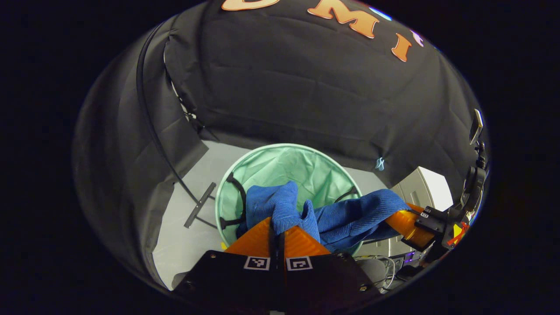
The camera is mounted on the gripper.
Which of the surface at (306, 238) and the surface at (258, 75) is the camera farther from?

the surface at (258, 75)

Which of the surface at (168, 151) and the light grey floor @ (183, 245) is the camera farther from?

the surface at (168, 151)

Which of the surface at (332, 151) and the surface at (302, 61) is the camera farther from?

the surface at (332, 151)

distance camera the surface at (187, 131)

28 inches

